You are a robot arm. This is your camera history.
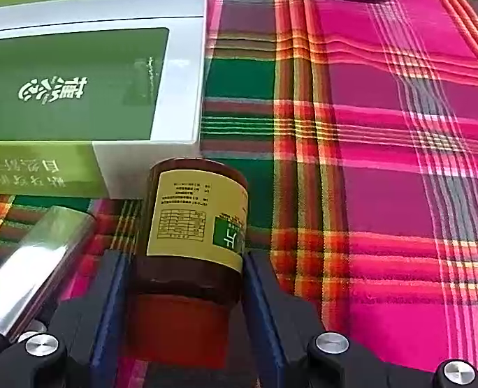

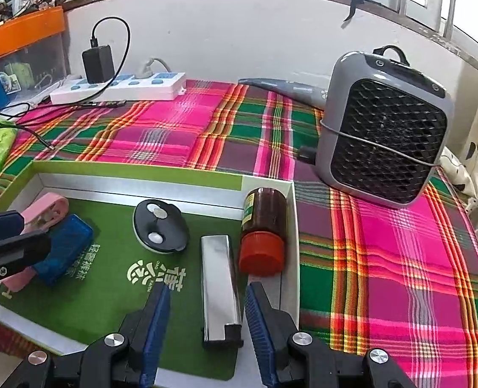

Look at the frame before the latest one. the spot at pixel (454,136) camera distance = 20.2 centimeters
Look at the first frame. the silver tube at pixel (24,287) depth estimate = 12.7 centimeters
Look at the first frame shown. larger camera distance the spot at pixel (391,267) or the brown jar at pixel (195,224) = the spot at pixel (391,267)
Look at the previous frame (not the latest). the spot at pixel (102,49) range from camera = 23.4 centimeters
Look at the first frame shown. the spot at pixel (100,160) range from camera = 15.3 centimeters
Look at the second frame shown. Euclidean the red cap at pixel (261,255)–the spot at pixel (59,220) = 16.8 centimeters
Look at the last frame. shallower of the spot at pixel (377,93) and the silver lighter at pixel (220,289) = the silver lighter at pixel (220,289)
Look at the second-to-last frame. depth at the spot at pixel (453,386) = 6.7 centimeters
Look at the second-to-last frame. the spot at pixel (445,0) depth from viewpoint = 30.0 centimeters
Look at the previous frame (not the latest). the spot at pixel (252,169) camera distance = 18.5 centimeters
